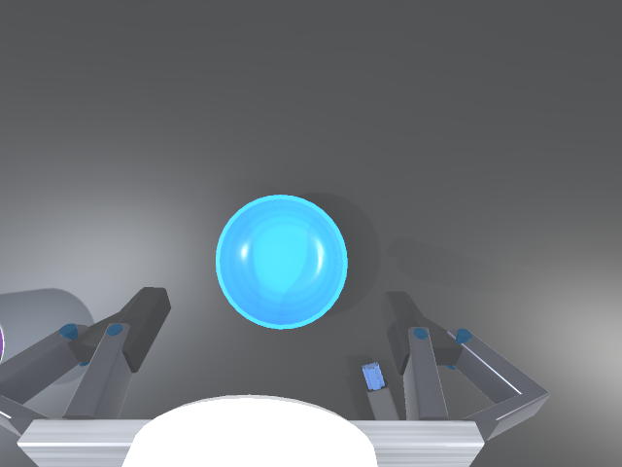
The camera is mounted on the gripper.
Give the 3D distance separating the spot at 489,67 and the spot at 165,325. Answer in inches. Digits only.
12.2
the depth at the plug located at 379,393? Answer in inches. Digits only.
8.1
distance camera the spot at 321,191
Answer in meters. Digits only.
0.222
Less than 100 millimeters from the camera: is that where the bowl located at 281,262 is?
Nope.
